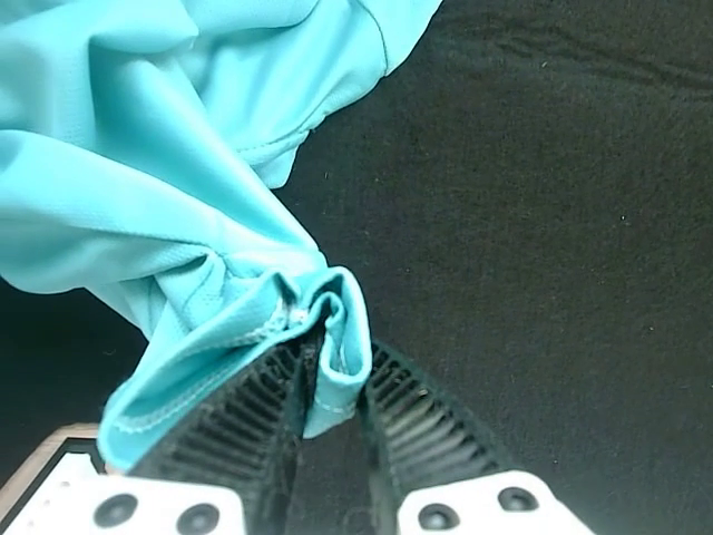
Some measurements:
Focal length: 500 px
Prompt: depth of point <143, 498>
[cm] Tell me briefly.
Response: Roughly 7.6cm from the viewpoint.

Prompt: depth of point <680, 429>
[cm] Tell me briefly.
Response: Roughly 30.0cm from the viewpoint.

Prompt: depth of point <397, 473>
[cm] Tell me briefly.
Response: Roughly 8.6cm from the viewpoint.

